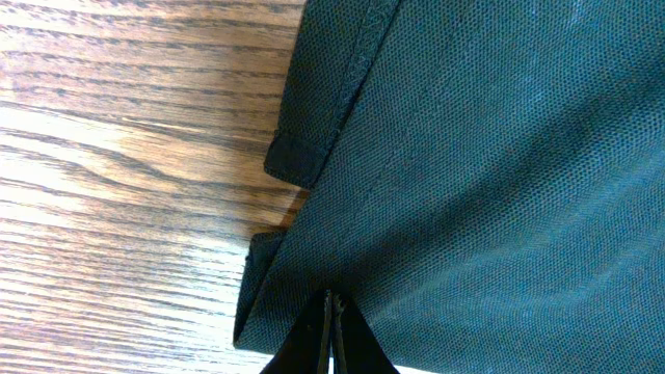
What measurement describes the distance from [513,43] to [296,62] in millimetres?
55

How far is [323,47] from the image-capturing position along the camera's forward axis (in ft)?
0.278

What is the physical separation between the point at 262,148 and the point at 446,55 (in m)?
0.054

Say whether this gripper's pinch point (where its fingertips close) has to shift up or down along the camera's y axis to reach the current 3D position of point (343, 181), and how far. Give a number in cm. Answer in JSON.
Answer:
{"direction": "up", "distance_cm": 3.6}

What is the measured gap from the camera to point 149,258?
105mm

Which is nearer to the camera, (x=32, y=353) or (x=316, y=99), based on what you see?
(x=316, y=99)

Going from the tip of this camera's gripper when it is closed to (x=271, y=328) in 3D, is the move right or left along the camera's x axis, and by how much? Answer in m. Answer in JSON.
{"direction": "left", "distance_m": 0.018}

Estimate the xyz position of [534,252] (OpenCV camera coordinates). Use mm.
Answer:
(60, 19, 100)

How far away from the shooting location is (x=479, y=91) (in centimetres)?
8.8

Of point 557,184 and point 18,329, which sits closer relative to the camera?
point 557,184

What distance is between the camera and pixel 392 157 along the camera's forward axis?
92mm

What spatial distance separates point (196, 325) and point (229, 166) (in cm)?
5.7

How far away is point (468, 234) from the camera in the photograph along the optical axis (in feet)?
0.309

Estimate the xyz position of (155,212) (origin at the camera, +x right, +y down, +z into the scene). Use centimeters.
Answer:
(-5.3, 0.7, 10.0)

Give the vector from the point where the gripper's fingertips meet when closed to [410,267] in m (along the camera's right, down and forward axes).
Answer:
(0.023, -0.011, 0.002)

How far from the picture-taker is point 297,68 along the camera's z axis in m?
0.086

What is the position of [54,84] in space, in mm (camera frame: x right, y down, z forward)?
(-74, -27, 88)

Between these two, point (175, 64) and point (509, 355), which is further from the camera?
point (509, 355)

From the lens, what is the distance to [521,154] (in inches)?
3.61

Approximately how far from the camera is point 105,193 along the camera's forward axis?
0.321 feet

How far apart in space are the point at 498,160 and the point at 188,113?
0.086 m

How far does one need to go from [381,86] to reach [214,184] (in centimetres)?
5.4

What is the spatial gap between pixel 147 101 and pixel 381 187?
0.068m

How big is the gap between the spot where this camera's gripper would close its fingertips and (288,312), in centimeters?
1.5

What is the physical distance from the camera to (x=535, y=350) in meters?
0.111
